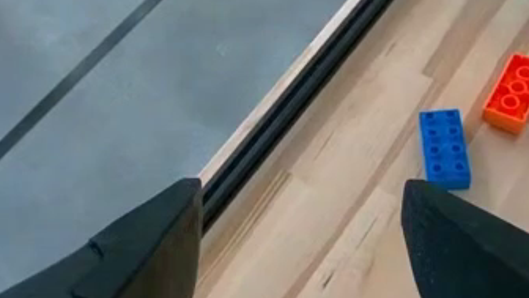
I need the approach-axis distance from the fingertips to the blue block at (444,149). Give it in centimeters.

Ignoring sideways offset, the blue block at (444,149) is ahead of the fingertips along the gripper's pointing direction by 26.5 centimeters.

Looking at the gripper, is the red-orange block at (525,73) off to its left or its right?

Relative to the end effector, the red-orange block at (525,73) falls on the right.

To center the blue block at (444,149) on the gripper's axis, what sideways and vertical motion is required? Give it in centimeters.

To center the blue block at (444,149) on the tool axis, the gripper moves 12.8 centimeters to the right and 10.2 centimeters down.

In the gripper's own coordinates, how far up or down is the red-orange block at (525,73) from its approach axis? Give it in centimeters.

The TCP, moving up or down in gripper coordinates to center on the red-orange block at (525,73), needs to go 5.3 centimeters down.

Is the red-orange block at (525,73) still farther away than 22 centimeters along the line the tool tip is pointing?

yes

